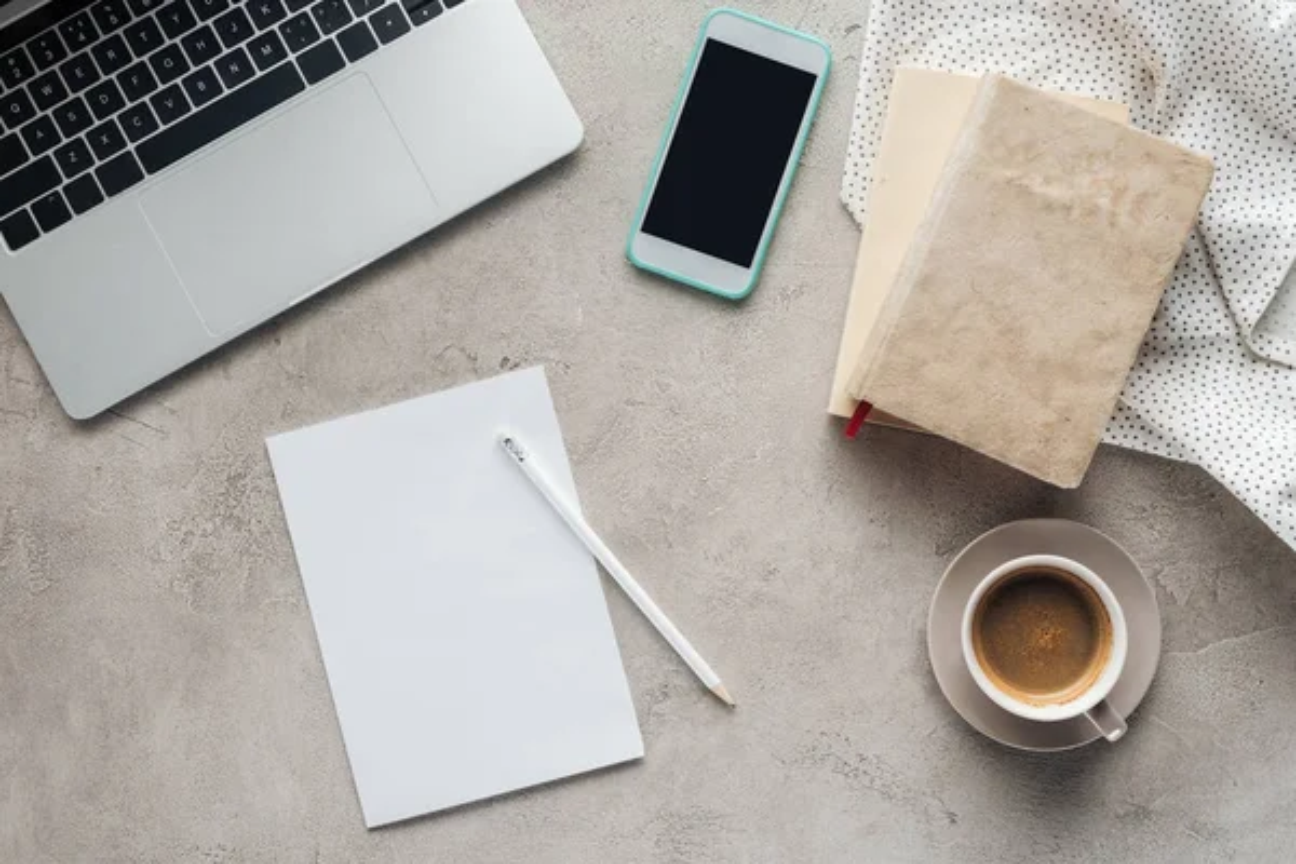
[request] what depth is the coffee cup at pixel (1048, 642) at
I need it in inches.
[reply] Roughly 41.3 in from the viewpoint.
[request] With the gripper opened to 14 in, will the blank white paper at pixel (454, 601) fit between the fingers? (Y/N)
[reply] Y
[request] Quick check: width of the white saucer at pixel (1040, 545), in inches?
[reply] Somewhere near 4.7 in.
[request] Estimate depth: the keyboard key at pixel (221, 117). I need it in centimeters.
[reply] Approximately 103.4 cm.
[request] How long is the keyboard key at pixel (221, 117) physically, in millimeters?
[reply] Approximately 91 mm.
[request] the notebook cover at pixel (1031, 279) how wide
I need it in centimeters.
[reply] Close to 12.2 cm.
